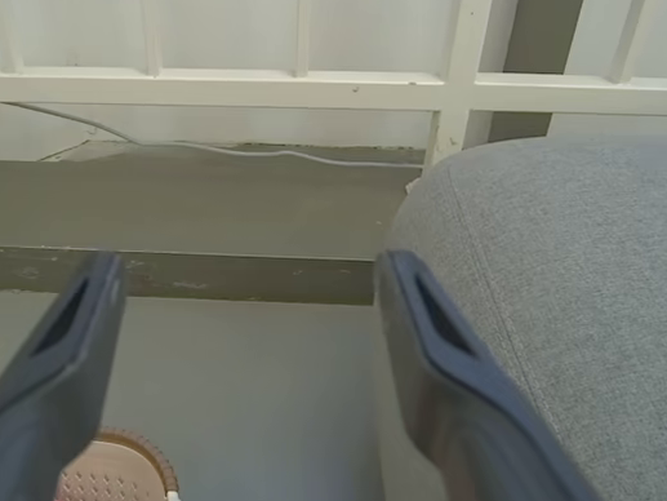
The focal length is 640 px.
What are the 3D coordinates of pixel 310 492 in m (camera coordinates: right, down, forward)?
(-0.023, 0.229, 0.614)

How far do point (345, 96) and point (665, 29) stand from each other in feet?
1.383

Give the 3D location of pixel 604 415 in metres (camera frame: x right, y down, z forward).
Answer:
(0.115, 0.071, 0.298)

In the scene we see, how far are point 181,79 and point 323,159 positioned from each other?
0.270 m

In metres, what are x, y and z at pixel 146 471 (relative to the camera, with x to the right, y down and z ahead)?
(-0.142, 0.169, 0.473)

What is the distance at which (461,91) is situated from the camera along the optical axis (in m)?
0.829

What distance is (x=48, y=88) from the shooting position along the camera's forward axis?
784 mm

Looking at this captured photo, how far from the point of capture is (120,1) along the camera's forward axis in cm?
96.2

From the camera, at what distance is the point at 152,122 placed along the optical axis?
1025 millimetres

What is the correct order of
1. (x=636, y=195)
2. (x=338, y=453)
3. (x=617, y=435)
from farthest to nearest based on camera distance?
(x=338, y=453), (x=636, y=195), (x=617, y=435)

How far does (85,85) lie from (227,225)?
0.265 metres

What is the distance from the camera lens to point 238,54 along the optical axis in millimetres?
1024

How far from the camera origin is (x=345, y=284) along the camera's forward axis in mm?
822

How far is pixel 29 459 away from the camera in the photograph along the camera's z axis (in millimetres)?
70

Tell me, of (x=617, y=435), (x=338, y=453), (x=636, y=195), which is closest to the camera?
(x=617, y=435)

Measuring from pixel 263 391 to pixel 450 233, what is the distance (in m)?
0.348

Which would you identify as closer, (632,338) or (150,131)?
(632,338)

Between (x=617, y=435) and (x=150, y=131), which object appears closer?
(x=617, y=435)

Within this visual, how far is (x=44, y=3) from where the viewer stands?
0.935 metres

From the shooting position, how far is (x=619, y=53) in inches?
33.10

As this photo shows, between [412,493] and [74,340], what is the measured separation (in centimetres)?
35.5

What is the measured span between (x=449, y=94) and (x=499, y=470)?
797 millimetres

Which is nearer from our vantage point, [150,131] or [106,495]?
[106,495]
